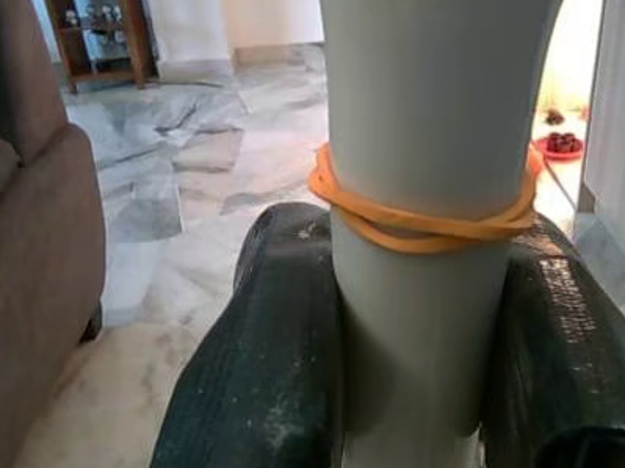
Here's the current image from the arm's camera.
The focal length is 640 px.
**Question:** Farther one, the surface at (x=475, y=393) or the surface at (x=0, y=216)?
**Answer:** the surface at (x=0, y=216)

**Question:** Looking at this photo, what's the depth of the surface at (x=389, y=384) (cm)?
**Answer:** 7.7 centimeters

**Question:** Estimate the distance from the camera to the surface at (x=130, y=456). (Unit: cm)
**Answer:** 113.8 centimeters

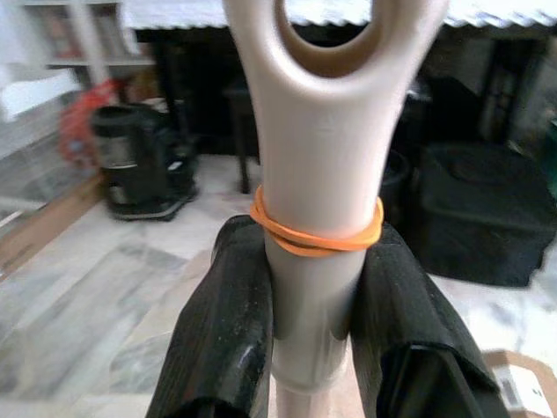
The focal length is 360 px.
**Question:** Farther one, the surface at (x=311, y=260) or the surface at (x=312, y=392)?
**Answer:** the surface at (x=312, y=392)

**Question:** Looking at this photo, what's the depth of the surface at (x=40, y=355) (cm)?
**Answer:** 94.5 centimeters

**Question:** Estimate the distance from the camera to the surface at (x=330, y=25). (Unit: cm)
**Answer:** 112.3 centimeters

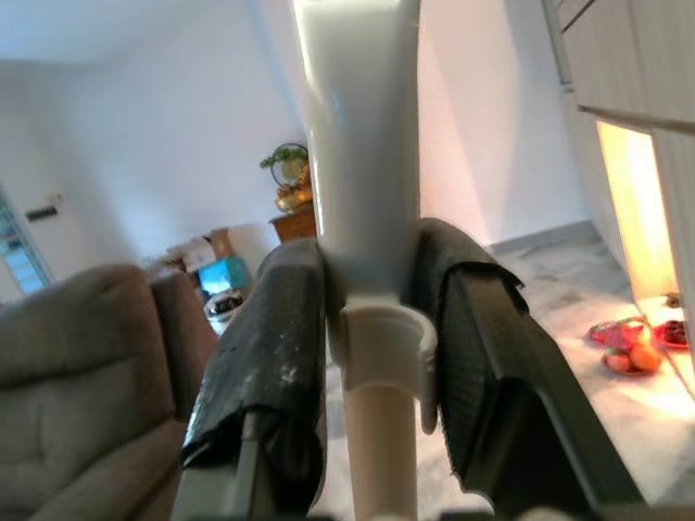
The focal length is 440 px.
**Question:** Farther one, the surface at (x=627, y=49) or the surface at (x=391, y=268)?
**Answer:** the surface at (x=627, y=49)

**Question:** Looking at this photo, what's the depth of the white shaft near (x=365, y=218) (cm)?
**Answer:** 8.1 centimeters

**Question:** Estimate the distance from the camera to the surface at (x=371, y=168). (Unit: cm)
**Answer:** 7.8 centimeters

